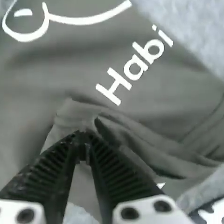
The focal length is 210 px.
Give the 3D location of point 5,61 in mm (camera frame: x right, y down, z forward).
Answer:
(-67, -32, 130)

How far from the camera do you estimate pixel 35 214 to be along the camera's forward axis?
7.1cm

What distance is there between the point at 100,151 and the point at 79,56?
0.205ft

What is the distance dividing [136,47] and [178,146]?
3.15 inches

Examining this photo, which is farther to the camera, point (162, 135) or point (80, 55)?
point (162, 135)

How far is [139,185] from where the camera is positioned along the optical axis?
92 mm

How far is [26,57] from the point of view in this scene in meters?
0.131

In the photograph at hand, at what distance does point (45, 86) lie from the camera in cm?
13.9

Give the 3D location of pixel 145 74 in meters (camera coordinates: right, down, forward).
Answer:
(0.023, -0.026, 0.146)

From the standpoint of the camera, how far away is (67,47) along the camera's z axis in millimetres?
133

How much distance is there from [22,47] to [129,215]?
111 mm

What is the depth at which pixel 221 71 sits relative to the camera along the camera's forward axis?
15.9 cm

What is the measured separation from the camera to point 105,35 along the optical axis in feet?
0.437

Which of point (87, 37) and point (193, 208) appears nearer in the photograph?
point (87, 37)

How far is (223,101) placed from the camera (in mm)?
167

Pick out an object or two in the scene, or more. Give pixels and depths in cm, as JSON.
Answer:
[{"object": "dark shirt", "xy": [148, 98], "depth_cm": 15.1}]

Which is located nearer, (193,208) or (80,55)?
(80,55)

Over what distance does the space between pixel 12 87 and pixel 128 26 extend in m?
0.085
